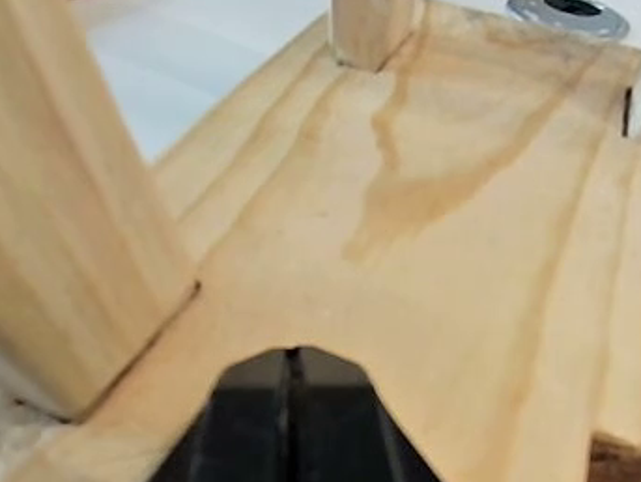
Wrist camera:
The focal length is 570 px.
Compared with point (400, 241), is point (43, 113) closer to the camera?
A. No
B. Yes
B

Can you tell how far point (522, 245) is from the camera?
A. 1.7 inches
B. 3.0 inches
C. 5.3 inches
C

What's the depth of point (331, 462) in this frame?
A. 5.2 inches
B. 2.5 inches
C. 10.5 inches
B

Hey, which is nearer the camera, point (77, 382) or point (369, 47)?
A. point (369, 47)
B. point (77, 382)
B

what is distance of point (66, 340) to the camera
A. 1.7 inches
B. 3.3 inches
B

